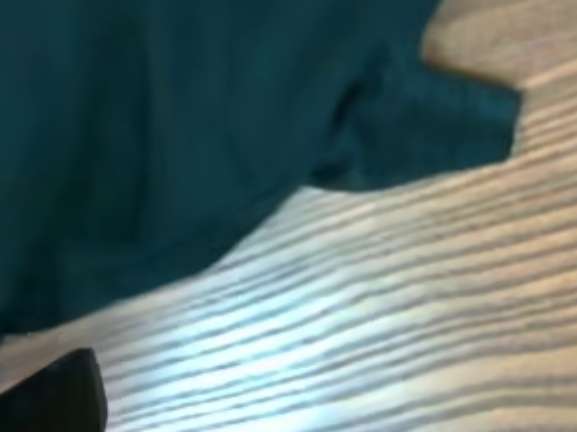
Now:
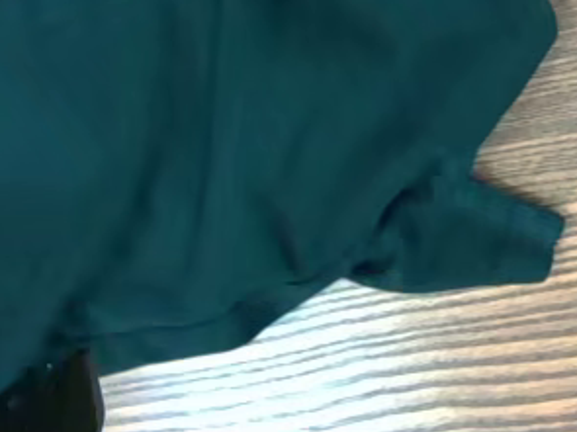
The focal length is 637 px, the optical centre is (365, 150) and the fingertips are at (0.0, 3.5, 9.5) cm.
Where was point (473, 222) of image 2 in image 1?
[427, 110]
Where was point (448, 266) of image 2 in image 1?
[407, 160]
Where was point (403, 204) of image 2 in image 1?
[355, 102]
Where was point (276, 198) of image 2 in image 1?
[224, 114]
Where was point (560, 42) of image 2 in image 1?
out of view
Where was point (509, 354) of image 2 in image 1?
[488, 240]
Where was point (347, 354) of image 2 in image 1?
[328, 263]
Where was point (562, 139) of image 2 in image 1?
[513, 9]
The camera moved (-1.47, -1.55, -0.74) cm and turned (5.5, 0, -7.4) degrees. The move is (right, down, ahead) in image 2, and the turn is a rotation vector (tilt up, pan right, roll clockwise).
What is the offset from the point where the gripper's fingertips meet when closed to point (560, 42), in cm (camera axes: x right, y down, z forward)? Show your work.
Match in image 1: out of view, so can't triangulate
Depth ~ 21.3 cm
Right of the camera = (x - centre x) * depth / focal length = (560 - 365) * 21.3 / 637 = 6.5 cm
Down from the camera = (y - centre y) * depth / focal length = (42 - 150) * 21.3 / 637 = -3.6 cm
From the fingertips = (right, down, depth) - fingertips = (6.5, -3.6, 21.3) - (0.0, 3.5, 9.5) = (6.5, -7.1, 11.8) cm
Between the fingers? no
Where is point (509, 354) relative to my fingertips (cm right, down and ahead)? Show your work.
Match in image 1: (488, 240)
Lens distortion: small
With the camera's turn undone = (488, 240) rotated by (-5.5, 0, 7.4) degrees = (474, 319)
Disparity in x = 474 - 509 = -35 px
Pixels from centre = 474 - 365 = 109 px
Depth = (focal length * move right - pixels from centre * move ahead) / disparity = (637 * (-1.47) - 109 * (-0.74)) / (-35) = (-936.39 - (-80.66)) / (-35) = -855.73 / (-35) = 24.4 cm
Right of the camera = (x - centre x) * depth / focal length = (509 - 365) * 24.4 / 637 = 5.5 cm
Down from the camera = (y - centre y) * depth / focal length = (354 - 150) * 24.4 / 637 = 7.8 cm
From the fingertips = (right, down, depth) - fingertips = (5.5, 7.8, 24.4) - (0.0, 3.5, 9.5) = (5.5, 4.3, 14.9) cm
Between the fingers? no
